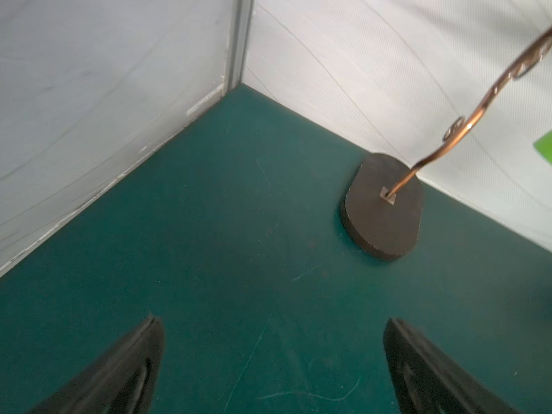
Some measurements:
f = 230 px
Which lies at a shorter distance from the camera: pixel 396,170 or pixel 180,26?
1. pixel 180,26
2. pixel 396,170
1.
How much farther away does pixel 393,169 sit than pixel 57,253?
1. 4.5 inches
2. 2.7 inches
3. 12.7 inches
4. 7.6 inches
4.
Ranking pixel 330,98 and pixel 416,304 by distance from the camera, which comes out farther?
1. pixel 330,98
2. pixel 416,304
1.
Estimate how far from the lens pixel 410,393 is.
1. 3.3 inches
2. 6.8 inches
1.
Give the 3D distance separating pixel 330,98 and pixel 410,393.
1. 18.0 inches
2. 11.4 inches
1.
